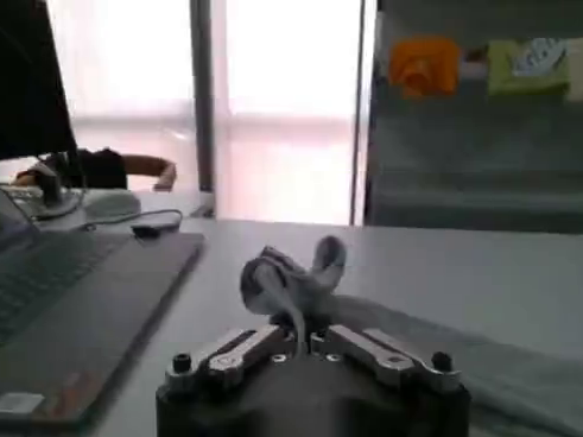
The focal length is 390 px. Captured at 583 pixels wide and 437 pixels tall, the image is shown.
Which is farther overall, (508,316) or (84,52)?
(84,52)

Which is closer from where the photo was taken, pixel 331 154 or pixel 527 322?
pixel 527 322

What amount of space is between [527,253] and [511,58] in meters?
0.73

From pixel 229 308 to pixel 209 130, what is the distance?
1.51m

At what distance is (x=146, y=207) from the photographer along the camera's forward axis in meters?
0.76

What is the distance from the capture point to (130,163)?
172.8 centimetres

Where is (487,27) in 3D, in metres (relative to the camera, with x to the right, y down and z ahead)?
(0.676, -0.659, 1.383)

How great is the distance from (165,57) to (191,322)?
5.505 feet

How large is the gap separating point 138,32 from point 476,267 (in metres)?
1.78

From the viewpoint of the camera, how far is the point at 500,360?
309 mm

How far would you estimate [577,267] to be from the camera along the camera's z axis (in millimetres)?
505

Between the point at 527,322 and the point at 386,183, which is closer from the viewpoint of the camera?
the point at 527,322

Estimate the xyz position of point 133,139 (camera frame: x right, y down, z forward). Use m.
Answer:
(-0.769, -0.383, 1.870)

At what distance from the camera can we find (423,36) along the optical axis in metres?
1.41

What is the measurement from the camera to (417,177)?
4.487 ft

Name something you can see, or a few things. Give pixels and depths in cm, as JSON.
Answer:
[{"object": "small sticker", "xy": [20, 403], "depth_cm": 24.0}]

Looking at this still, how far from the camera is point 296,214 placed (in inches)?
72.01

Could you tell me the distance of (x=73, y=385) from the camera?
0.26 metres
